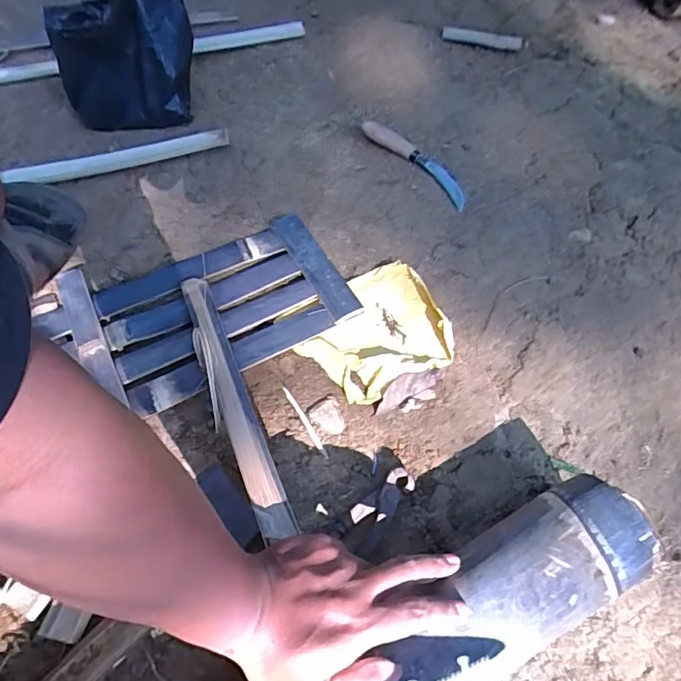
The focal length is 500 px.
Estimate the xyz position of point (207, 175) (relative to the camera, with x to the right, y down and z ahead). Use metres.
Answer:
(-0.189, -0.235, 0.710)

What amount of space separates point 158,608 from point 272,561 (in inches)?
4.68

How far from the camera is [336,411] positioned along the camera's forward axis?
542 millimetres

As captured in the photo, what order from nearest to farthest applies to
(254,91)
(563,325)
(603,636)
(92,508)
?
(92,508) < (603,636) < (563,325) < (254,91)

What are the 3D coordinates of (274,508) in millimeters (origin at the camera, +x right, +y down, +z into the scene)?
(-56, 143, 425)

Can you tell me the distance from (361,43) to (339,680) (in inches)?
35.63

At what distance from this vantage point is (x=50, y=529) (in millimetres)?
198

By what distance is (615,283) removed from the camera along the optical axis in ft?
2.041

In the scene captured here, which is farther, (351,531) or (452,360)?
(452,360)

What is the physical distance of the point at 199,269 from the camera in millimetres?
620

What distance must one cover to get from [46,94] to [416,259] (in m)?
0.653

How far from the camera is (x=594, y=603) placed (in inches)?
14.79

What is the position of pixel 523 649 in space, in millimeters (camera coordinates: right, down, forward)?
(133, 223, 361)

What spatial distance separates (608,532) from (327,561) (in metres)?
0.218

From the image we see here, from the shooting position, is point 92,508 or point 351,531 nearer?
point 92,508

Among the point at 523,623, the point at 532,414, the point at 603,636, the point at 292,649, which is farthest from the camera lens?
the point at 532,414

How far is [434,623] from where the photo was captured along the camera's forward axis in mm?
342

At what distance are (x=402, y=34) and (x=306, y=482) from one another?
2.608 feet

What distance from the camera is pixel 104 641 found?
1.362 feet

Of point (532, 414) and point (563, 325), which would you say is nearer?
point (532, 414)

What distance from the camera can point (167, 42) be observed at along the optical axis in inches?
27.96

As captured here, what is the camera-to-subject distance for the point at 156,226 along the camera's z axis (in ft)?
2.160

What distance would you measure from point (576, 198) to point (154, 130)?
62.8cm
